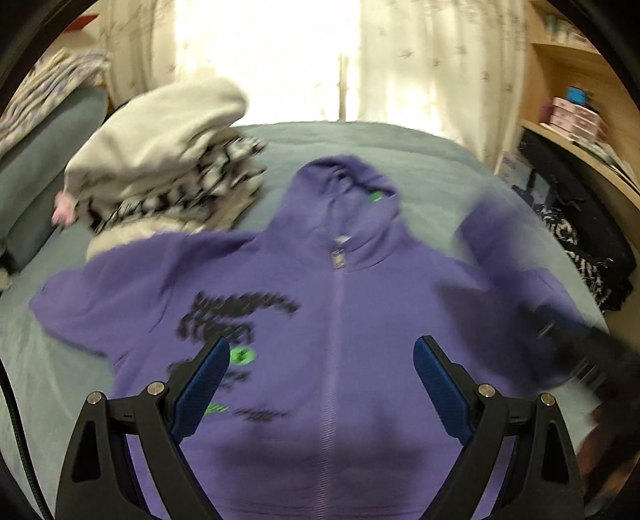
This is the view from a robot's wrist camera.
does the camera sit more than 1000 millimetres from the bed seen at x=420, y=159
Reply YES or NO.
NO
Compute the depth of the spot at pixel x=277, y=334 in camera coordinates. No need to be exact. Don't use digits.
two hundred sixty-three millimetres
How far is the spot at pixel x=431, y=327 from where the picture was taken? No need to be exact. Don't use digits.
two hundred sixty-one millimetres
ok so the spot at pixel x=356, y=463 and the spot at pixel x=283, y=70, which one is further away from the camera in this shot
the spot at pixel x=283, y=70
